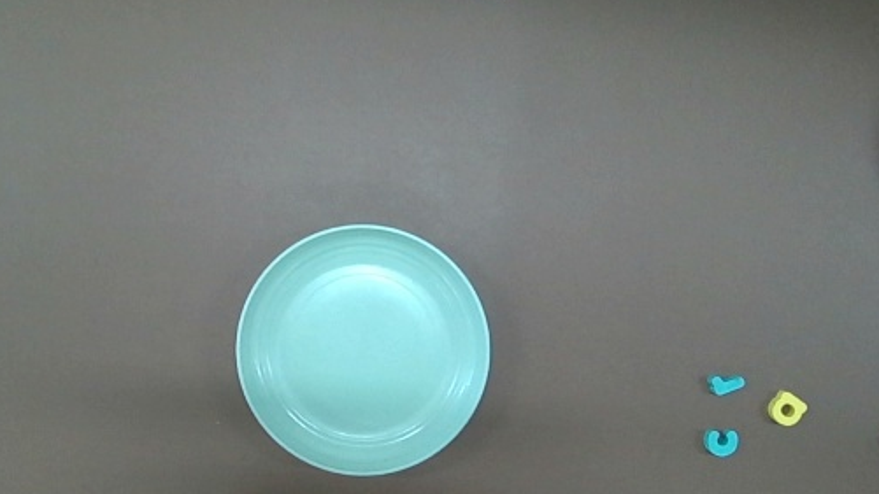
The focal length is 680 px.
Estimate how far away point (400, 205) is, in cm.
54.7
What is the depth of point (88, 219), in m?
0.552
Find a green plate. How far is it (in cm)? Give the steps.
Position in the image: (362, 342)
Opposite edges: (274, 261), (451, 439)
Apparent size = sqrt((451 - 274)**2 + (439 - 261)**2) = 251 px
Real size ~ 19.7 cm
Distance = focal length * real size / apparent size = 680 * 19.7 / 251 = 53.4 cm
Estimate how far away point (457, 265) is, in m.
0.549
